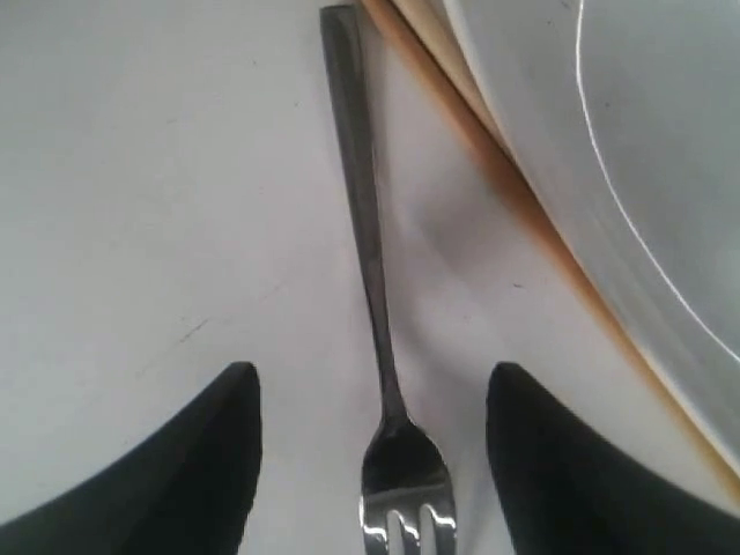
Which half of the photo should I crop off to keep the chopstick at pixel x=500, y=170, left or right?
Answer: left
If you stood in front of the camera, facing it, which way, right or left, would you turn your head to look straight at the chopstick at pixel x=500, y=170?
Answer: left
